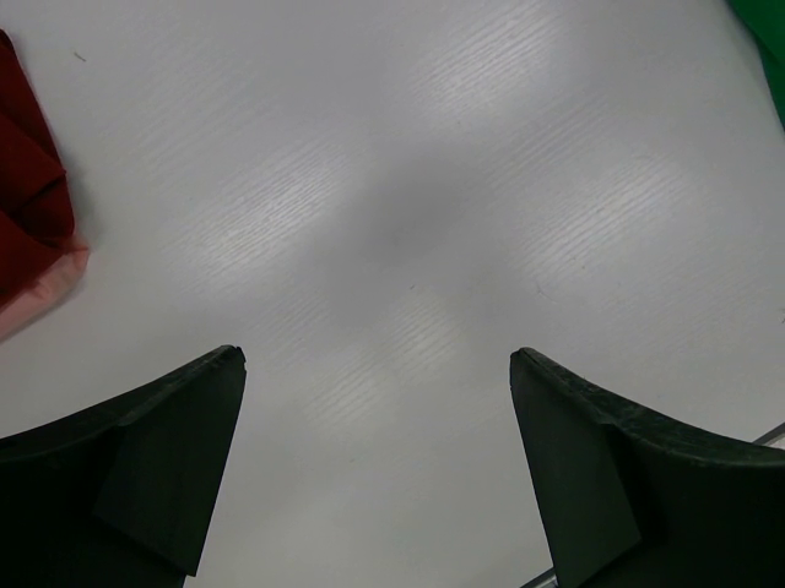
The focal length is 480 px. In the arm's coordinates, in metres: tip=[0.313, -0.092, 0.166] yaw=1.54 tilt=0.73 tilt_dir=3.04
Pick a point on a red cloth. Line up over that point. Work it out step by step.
Red cloth: at (37, 214)
Spot straight below the gripper: (372, 287)
Offset right in the image ≈ -0.178 m
Offset up in the image ≈ 0.046 m
Image right, in the arm's axes = (cos(yaw), sin(yaw)) = (cos(1.54), sin(1.54)) = (0.031, 1.000)
Image up, in the arm's axes = (-sin(yaw), cos(yaw)) = (-1.000, 0.031)
Move = offset right · image right + offset up · image up = -0.178 · (0.031, 1.000) + 0.046 · (-1.000, 0.031) = (-0.052, -0.177) m
Goal = tip + move = (0.313, -0.092) + (-0.052, -0.177) = (0.261, -0.269) m
Distance to move = √((-0.052)² + (-0.177)²) = 0.184 m
Lined up already (within 0.02 m)? 0.184 ≥ 0.02, so no
